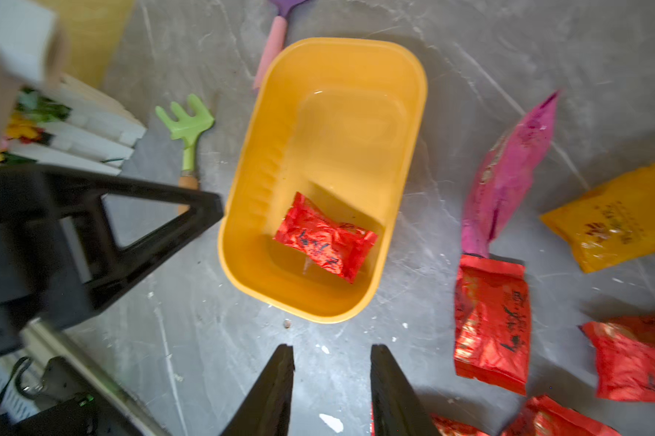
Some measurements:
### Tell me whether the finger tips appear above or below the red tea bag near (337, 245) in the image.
The finger tips appear below the red tea bag near (337, 245) in the image.

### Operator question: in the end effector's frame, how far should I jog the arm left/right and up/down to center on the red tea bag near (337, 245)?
The in-plane displacement from the gripper axis to the red tea bag near (337, 245) amounts to 10 mm to the right and 46 mm down.

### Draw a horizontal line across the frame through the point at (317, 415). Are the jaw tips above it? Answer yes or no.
Yes.

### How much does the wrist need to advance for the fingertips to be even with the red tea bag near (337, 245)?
In the gripper's forward direction, the gap from the tips to the red tea bag near (337, 245) measures 146 mm.

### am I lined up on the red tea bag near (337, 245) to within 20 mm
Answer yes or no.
no

